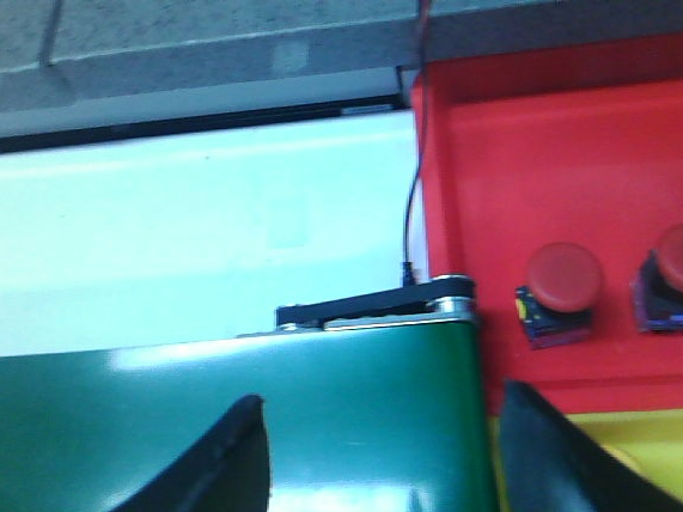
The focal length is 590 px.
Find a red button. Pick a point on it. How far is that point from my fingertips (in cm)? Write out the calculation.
Where the fingertips would meet: pixel (391, 435), depth ≈ 11.7 cm
Red button: pixel (565, 275), depth ≈ 29.9 cm
Ahead = object depth - fingertip depth = 29.9 - 11.7 = 18.2 cm
Right of the fingertips ≈ 9.2 cm
Down from the fingertips ≈ -3.1 cm
Total distance = sqrt(ahead^2 + right^2 + down^2) = sqrt(18.2^2 + 9.2^2 + (-3.1)^2) = 20.6 cm
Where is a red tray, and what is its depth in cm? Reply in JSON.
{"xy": [538, 160], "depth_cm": 41.5}
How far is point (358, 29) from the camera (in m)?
0.36
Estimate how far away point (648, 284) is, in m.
0.33
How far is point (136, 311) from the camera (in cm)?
41.3
